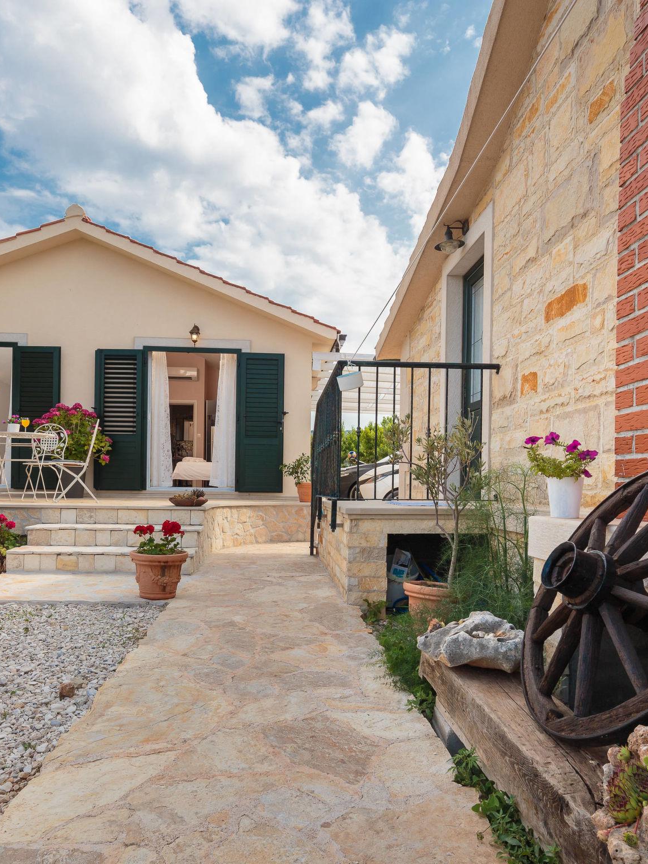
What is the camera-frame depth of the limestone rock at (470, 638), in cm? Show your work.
Edges: (418, 636), (522, 646)
Real span across the line of sight ≈ 36.3 cm
Span in the image = √((522 − 418)² + (646 − 636)²) = 104 px
Focal length ≈ 590 px
Depth = focal length × real span ÷ span in the image = 590 × 36.3 ÷ 104 = 205.9 cm
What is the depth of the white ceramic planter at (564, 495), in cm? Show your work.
Edges: (564, 477), (564, 518)
Real span across the line of sight ≈ 17.0 cm
Span in the image = 518 − 477 = 41 px
Depth = focal length × real span ÷ span in the image = 590 × 17.0 ÷ 41 = 244.6 cm
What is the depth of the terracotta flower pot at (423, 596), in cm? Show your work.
Edges: (403, 588), (449, 588)
Real span across the line of sight ≈ 26.7 cm
Span in the image = 449 − 403 = 46 px
Depth = focal length × real span ÷ span in the image = 590 × 26.7 ÷ 46 = 342.5 cm
